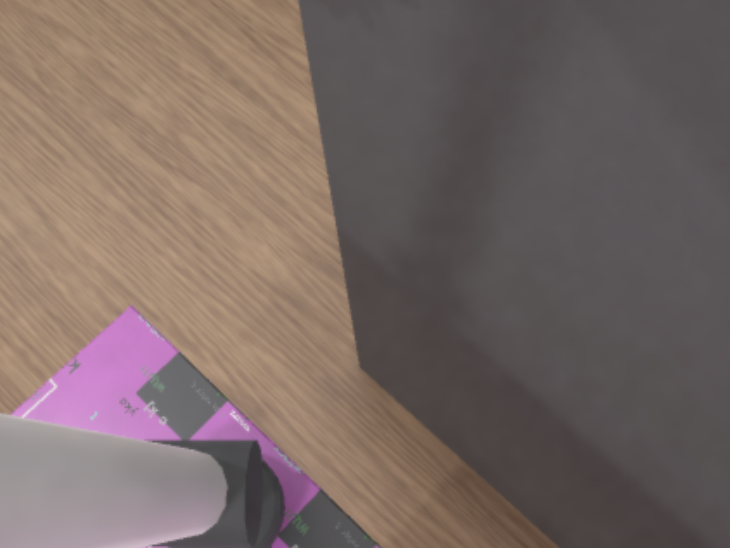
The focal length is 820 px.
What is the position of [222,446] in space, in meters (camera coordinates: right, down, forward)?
(-0.100, 0.122, 0.574)

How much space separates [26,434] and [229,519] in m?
0.293

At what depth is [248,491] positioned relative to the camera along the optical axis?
1.834ft

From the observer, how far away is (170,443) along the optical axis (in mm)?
580

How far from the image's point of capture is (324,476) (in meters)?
1.543

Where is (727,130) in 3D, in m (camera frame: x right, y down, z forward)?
(0.184, -0.073, 0.412)

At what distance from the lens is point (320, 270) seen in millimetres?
1709

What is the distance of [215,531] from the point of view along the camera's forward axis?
55.2 cm

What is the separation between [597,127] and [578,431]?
516 millimetres

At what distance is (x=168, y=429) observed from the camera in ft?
2.326

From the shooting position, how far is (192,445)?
577 millimetres

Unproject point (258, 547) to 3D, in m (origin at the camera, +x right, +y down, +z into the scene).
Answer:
(-0.084, 0.215, 0.635)

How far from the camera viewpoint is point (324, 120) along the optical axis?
31.84 inches

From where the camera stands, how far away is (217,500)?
1.708ft
